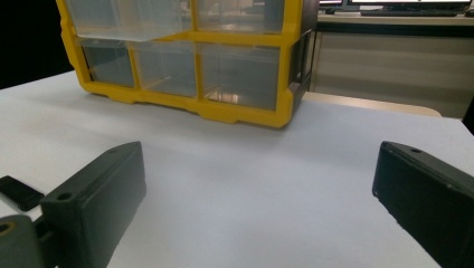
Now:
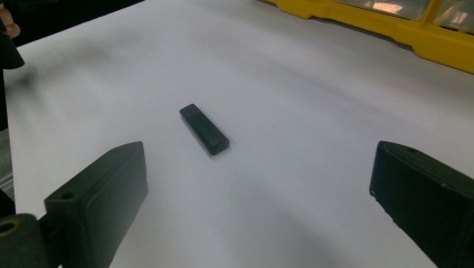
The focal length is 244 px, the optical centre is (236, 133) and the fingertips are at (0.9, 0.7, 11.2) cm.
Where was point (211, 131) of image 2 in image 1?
[25, 191]
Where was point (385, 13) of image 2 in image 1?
[177, 95]
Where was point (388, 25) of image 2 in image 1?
[181, 101]
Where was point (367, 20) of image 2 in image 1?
[169, 100]
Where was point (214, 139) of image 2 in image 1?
[26, 196]
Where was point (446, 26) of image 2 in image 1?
[211, 99]
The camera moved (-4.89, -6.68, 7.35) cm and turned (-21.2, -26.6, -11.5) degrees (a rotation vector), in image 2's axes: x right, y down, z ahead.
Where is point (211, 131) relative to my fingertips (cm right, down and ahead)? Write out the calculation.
Match in image 1: (25, 191)
Lens distortion: small
Corrected for the turn = (25, 191) rotated by (21.2, 26.6, 11.5) degrees = (176, 72)
Disparity in y = 72 - 131 = -59 px
Pixels from centre = 72 - 133 = -61 px
Depth = (focal length * move down - pixels from centre * move ahead) / disparity = (244 * (-6.68) - (-61) * 7.35) / (-59) = (-1629.92 - (-448.35)) / (-59) = -1181.57 / (-59) = 20.0 cm
Right of the camera = (x - centre x) * depth / focal length = (211 - 236) * 20.0 / 244 = -2.0 cm
Down from the camera = (y - centre y) * depth / focal length = (131 - 133) * 20.0 / 244 = -0.2 cm
From the fingertips = (right, down, depth) - fingertips = (-2.0, -0.2, 20.0) - (0.9, 0.7, 11.2) = (-2.9, -0.9, 8.8) cm
Would the fingertips close on that exact spot? no
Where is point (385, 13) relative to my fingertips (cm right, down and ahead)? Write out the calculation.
Match in image 1: (177, 95)
Lens distortion: small
Corrected for the turn = (177, 95) rotated by (21.2, 26.6, 11.5) degrees = (314, -11)
Disparity in x = 314 - 385 = -71 px
Pixels from centre = 314 - 236 = 78 px
Depth = (focal length * move right - pixels from centre * move ahead) / disparity = (244 * (-4.89) - 78 * 7.35) / (-71) = (-1193.16 - 573.3) / (-71) = -1766.46 / (-71) = 24.9 cm
Right of the camera: about 15.4 cm
Down from the camera: about -12.3 cm
From the fingertips = (right, down, depth) - fingertips = (15.4, -12.3, 24.9) - (0.9, 0.7, 11.2) = (14.5, -13.0, 13.7) cm
Would the fingertips close on that exact spot? no
